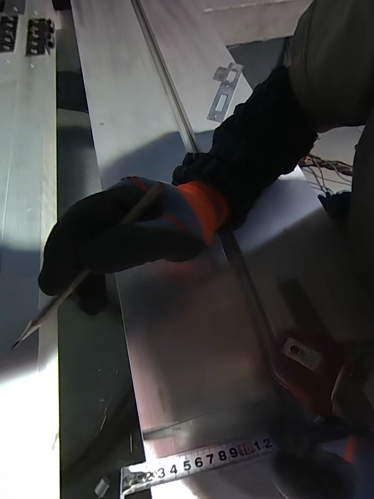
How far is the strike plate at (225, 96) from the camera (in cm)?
49.3
